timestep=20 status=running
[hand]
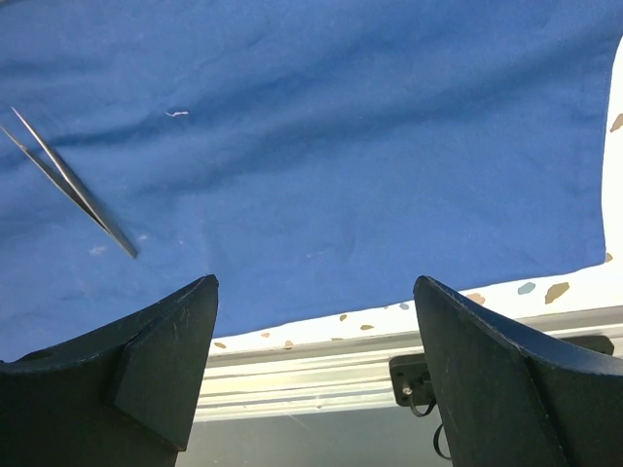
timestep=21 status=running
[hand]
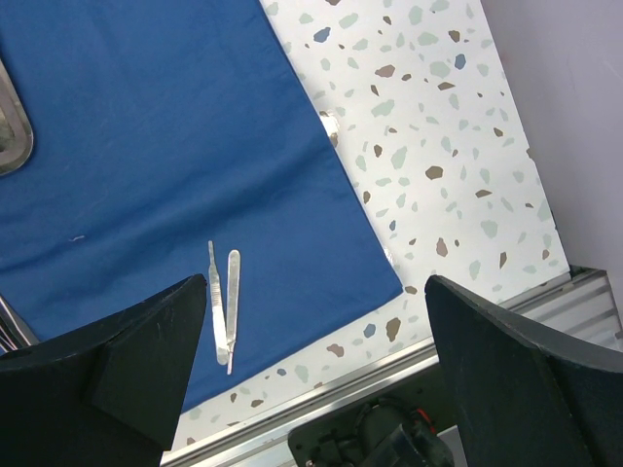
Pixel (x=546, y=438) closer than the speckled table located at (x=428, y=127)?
Yes

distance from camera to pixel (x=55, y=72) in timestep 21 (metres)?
0.346 m

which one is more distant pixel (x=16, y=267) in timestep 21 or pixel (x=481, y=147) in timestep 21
Pixel (x=481, y=147) in timestep 21

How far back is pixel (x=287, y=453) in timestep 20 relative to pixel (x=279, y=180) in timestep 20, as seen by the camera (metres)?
0.215 m

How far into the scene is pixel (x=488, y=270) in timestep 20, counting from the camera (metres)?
0.297 m

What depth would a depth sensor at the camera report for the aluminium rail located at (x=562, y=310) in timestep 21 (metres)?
0.431 m

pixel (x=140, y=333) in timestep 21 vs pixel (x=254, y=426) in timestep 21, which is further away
Pixel (x=254, y=426) in timestep 21

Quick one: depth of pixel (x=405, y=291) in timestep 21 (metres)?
0.409 m

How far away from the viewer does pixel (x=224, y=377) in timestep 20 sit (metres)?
0.410 m

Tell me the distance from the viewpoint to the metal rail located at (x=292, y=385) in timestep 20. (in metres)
0.410 m

